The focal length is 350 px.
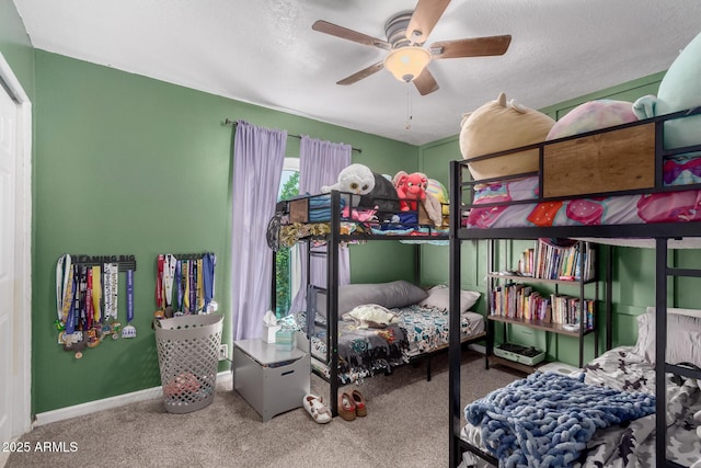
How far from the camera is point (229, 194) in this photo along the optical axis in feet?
10.6

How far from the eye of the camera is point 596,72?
2.79 metres

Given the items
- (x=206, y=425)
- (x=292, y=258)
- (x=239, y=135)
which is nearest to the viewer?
(x=206, y=425)

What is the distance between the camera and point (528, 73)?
111 inches

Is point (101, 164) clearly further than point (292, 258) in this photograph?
No

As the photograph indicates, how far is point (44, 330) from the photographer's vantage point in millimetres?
2434

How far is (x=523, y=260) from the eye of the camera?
3.46 m

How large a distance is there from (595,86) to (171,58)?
3494 mm

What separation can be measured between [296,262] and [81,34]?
251cm

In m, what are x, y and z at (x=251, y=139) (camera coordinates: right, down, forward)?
(-0.94, -0.89, 3.26)

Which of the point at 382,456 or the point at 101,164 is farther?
the point at 101,164

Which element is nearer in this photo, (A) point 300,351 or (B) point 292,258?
(A) point 300,351

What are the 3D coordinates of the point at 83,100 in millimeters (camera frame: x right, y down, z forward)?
(-1975, -990, 2557)

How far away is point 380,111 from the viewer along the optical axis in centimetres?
356

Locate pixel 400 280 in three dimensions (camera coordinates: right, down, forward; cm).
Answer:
(66, 60, 454)

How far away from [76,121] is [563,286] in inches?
172

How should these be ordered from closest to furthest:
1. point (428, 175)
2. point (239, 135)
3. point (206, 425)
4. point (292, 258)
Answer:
point (206, 425) → point (239, 135) → point (292, 258) → point (428, 175)

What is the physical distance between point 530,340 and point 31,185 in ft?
14.6

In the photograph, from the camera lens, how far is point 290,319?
3.31m

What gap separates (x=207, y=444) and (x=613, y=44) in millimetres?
3765

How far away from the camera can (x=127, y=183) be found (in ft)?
8.95

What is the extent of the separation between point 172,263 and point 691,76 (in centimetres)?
314

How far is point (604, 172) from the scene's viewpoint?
1076 millimetres
